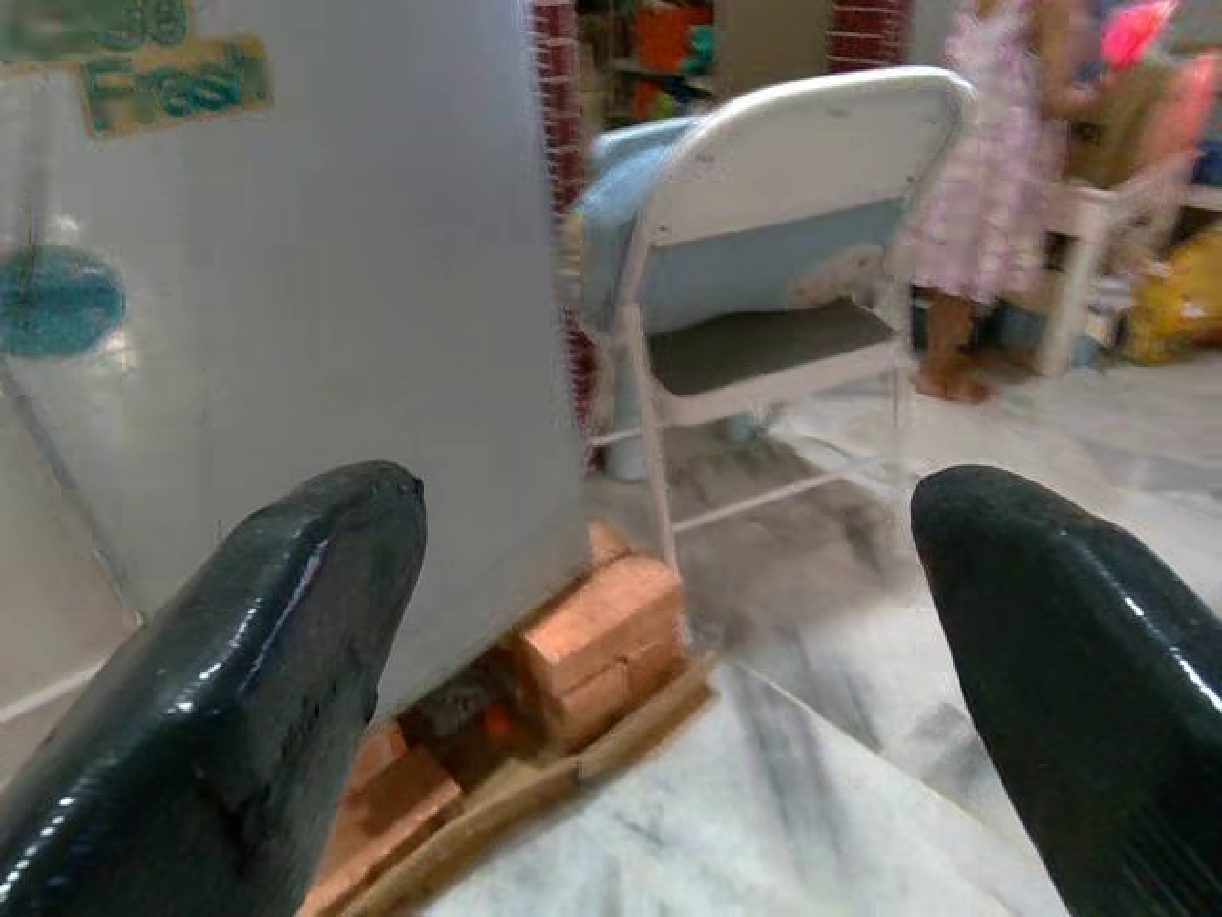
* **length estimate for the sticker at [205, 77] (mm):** 114
